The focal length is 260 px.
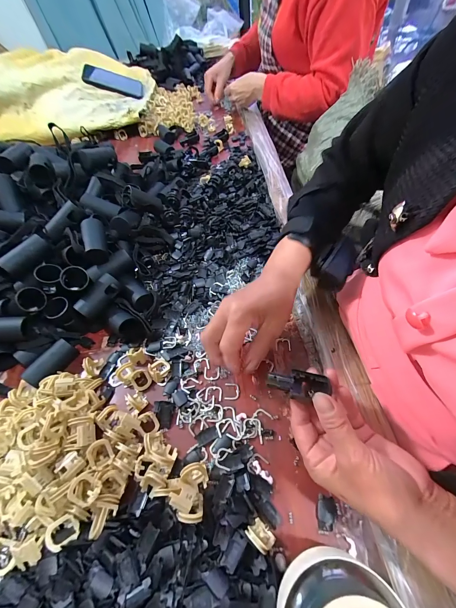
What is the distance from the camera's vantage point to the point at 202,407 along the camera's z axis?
0.959ft

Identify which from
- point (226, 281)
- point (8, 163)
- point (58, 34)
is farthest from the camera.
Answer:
point (58, 34)

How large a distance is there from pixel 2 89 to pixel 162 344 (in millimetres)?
889

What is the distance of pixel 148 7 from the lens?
123.8 cm

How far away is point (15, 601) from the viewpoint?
0.201m

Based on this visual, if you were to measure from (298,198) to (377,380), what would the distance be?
0.714 feet

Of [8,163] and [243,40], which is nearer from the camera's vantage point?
[8,163]

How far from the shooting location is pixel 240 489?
0.239 metres

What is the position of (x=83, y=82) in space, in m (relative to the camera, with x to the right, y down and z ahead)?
(-0.412, -0.632, 0.744)

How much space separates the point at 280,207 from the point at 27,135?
2.634ft

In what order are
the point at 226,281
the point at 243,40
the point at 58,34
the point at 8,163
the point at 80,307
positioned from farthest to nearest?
the point at 58,34
the point at 243,40
the point at 8,163
the point at 226,281
the point at 80,307

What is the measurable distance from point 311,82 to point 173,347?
66.7 centimetres

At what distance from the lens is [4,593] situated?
0.205 meters

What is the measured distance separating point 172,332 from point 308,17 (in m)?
0.677

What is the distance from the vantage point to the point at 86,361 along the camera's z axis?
327mm

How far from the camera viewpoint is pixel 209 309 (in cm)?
36.3

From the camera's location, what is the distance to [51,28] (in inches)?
49.39

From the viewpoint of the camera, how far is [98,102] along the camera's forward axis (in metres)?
0.758

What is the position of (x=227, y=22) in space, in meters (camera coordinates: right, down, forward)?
(-0.004, -1.239, 1.143)

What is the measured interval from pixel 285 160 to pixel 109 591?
905mm

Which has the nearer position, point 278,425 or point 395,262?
point 395,262

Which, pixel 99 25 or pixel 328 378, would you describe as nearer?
pixel 328 378

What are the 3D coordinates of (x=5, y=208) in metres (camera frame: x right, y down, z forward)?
(-0.366, -0.157, 0.428)
